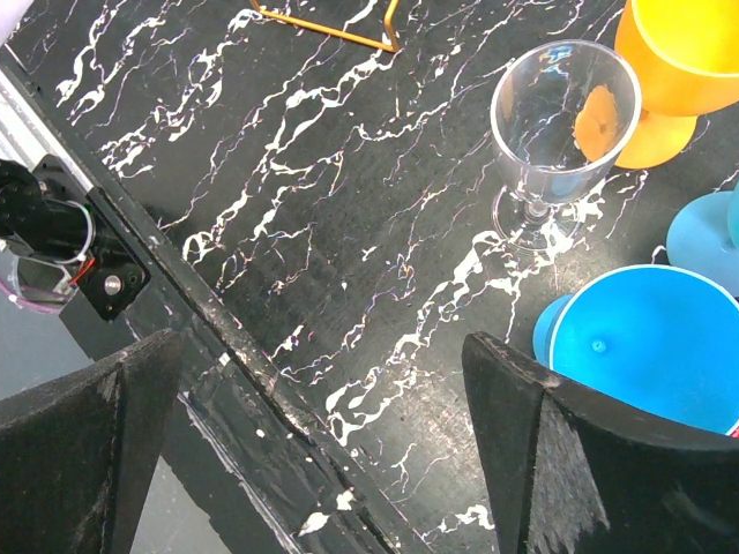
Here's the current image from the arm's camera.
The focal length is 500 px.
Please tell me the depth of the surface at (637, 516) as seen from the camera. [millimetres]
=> 64 millimetres
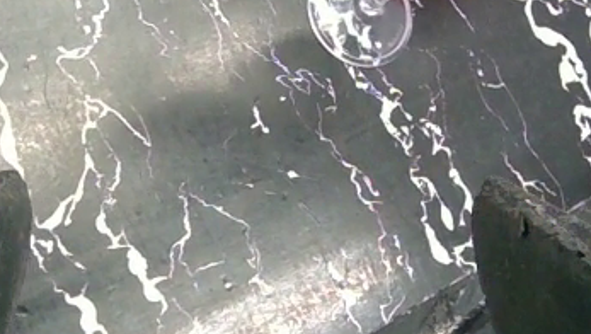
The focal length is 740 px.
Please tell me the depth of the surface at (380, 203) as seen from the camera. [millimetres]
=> 429 millimetres
